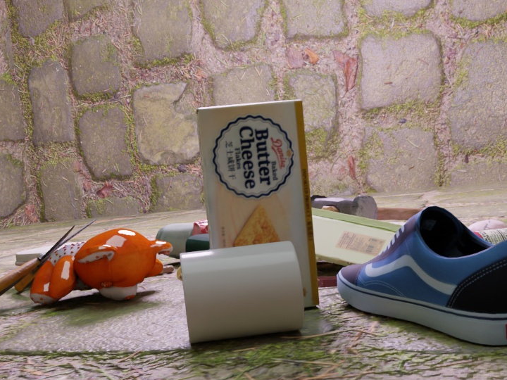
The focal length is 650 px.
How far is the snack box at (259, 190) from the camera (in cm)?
65.1
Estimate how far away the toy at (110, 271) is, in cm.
83.3
